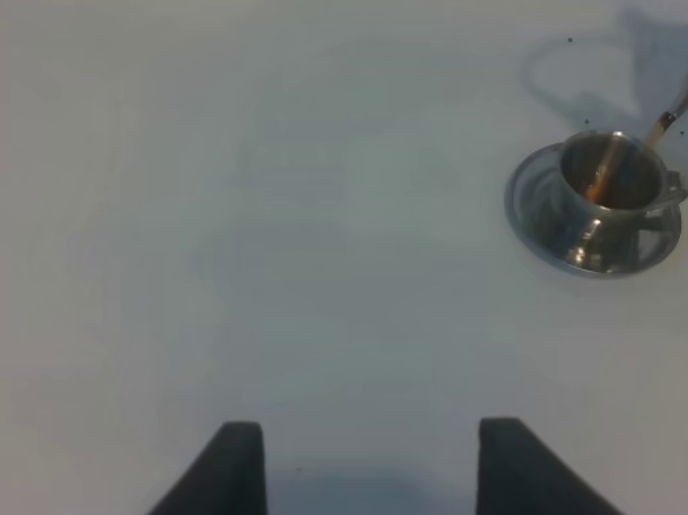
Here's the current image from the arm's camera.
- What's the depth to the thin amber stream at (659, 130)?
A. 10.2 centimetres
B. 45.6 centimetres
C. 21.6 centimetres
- B.
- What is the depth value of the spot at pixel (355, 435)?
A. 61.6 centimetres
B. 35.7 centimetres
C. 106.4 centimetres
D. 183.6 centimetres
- B.
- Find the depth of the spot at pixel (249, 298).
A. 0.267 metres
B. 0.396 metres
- B.
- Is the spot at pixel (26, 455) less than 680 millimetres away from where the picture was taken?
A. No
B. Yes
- B.
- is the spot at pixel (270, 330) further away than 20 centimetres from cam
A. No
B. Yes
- B.
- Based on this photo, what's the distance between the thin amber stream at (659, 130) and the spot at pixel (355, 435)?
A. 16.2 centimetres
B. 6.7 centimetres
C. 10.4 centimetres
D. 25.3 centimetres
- D.
